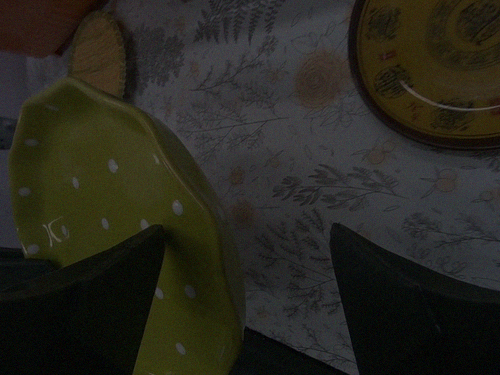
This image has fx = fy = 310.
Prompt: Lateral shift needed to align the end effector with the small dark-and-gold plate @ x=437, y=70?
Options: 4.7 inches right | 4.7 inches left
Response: 4.7 inches right

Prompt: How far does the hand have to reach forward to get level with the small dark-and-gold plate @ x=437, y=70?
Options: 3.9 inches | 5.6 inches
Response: 3.9 inches

